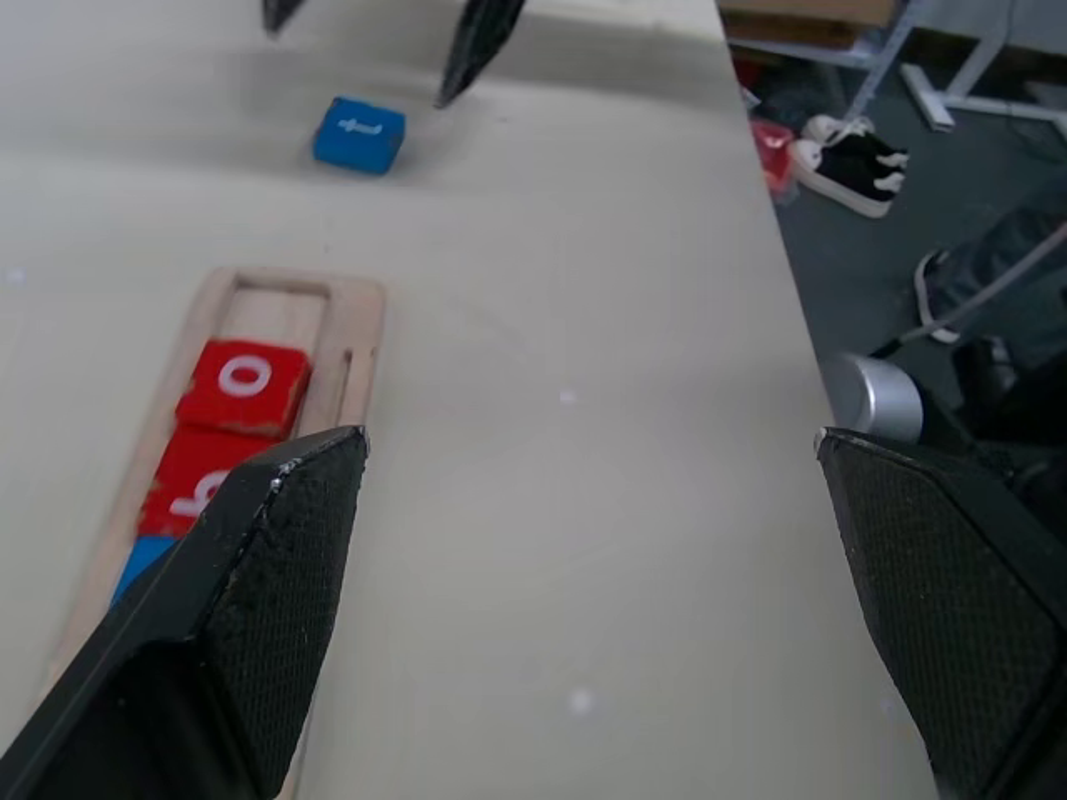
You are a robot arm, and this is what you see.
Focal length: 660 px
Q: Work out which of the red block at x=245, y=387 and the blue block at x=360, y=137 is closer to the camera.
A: the red block
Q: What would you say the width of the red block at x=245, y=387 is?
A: ~1.2 in
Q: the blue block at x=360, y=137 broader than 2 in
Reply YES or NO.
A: NO
